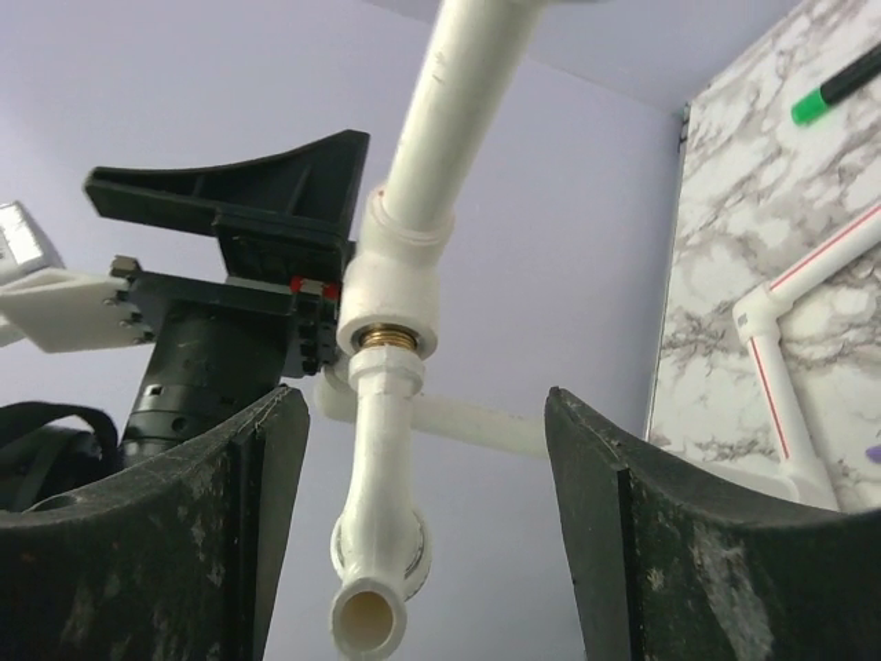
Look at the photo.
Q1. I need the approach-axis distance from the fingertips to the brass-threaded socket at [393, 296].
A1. That'd be 2.1in.

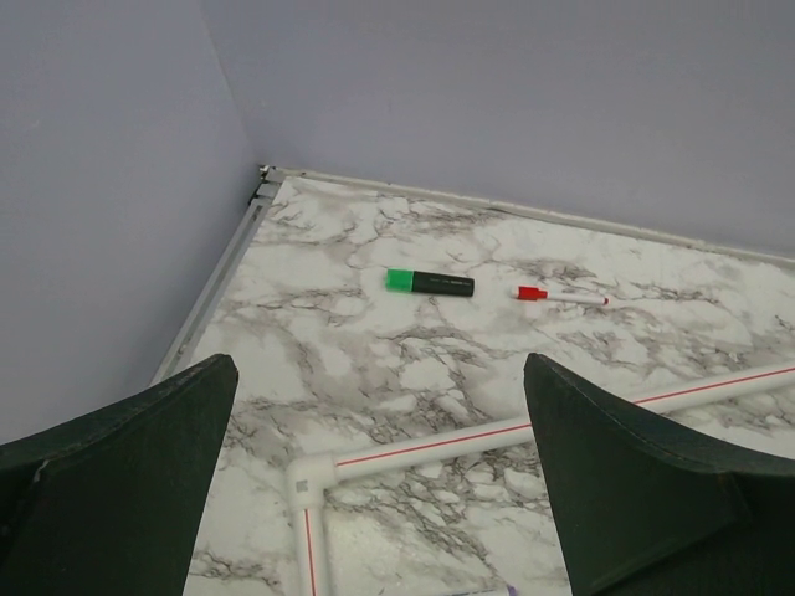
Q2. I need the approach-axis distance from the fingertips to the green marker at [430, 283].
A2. That'd be 12.2in.

